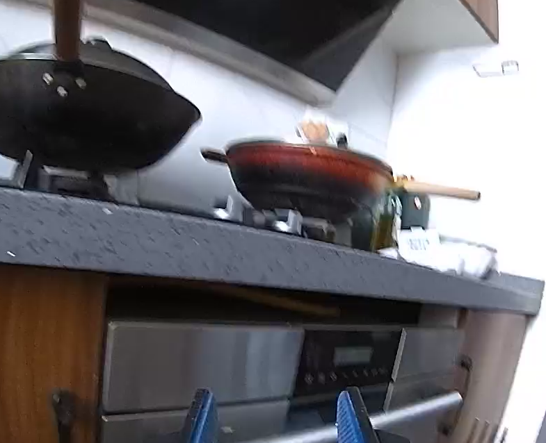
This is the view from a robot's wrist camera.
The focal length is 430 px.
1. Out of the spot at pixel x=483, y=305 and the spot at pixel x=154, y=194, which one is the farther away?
the spot at pixel x=154, y=194
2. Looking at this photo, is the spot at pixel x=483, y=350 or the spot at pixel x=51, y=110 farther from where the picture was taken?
the spot at pixel x=483, y=350
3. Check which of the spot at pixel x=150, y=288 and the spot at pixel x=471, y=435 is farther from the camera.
the spot at pixel x=471, y=435
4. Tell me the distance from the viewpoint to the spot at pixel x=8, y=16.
about 666 millimeters
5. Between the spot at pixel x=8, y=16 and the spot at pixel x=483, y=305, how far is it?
about 1039 millimeters
